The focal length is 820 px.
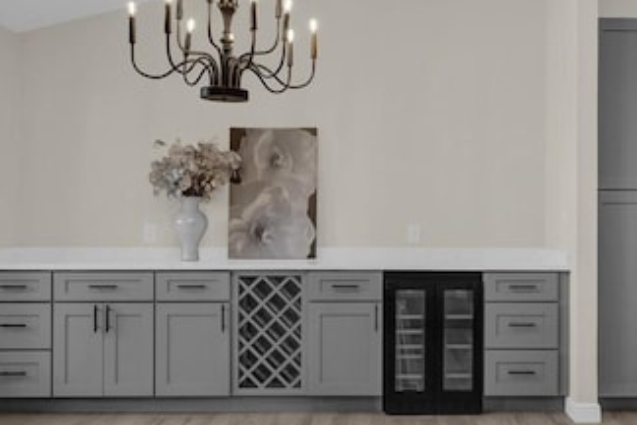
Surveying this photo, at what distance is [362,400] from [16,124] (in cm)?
301

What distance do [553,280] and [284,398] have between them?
1823mm

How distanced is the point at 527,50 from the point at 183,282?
2779mm

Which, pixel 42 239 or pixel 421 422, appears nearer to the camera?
pixel 421 422

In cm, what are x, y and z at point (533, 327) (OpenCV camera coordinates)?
(133, 71, 496)

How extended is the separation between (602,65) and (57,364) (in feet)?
12.6

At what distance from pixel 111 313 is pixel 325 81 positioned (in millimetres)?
2078

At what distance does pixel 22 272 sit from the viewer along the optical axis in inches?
203

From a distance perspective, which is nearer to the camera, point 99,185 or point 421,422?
point 421,422

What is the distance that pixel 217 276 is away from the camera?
5.11m

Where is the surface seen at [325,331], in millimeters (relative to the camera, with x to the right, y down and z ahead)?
(49, 736, 5064)

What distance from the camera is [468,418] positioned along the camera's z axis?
4.88 meters

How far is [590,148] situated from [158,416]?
307cm

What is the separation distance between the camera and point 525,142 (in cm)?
552

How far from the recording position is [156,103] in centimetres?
576

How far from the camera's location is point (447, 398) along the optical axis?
16.3 feet

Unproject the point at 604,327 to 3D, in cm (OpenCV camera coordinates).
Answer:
(177, 71, 492)

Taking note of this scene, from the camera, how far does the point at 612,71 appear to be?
4.96m

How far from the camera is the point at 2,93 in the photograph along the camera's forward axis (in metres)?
5.59

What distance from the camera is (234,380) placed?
5083mm

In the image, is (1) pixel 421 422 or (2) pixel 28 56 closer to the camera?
(1) pixel 421 422
